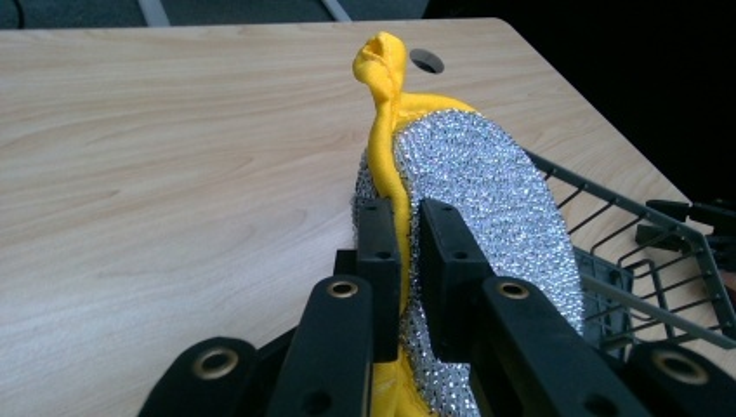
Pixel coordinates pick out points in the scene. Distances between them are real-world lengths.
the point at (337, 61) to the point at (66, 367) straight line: 36.2 centimeters
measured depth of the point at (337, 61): 42.7 centimeters
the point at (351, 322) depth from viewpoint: 6.2 centimeters
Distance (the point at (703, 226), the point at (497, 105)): 28.8 centimeters
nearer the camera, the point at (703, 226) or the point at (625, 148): the point at (703, 226)
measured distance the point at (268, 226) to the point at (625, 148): 52.5 centimeters
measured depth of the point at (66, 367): 19.9 centimeters
